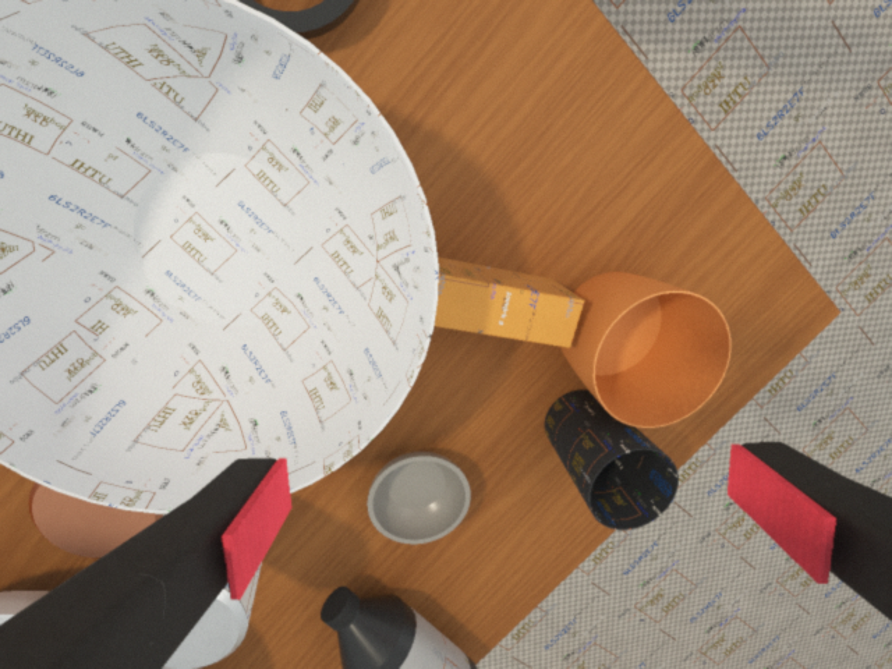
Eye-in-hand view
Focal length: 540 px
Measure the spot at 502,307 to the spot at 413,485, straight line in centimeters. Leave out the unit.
18.4
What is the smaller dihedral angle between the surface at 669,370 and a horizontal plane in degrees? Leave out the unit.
86
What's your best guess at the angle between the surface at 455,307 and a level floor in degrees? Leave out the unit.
0
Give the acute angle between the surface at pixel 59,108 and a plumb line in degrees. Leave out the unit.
35
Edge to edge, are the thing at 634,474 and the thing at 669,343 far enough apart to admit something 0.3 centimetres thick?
Yes.
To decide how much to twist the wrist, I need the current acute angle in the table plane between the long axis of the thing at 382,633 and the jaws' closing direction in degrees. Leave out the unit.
55
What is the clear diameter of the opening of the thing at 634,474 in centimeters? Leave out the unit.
6.3
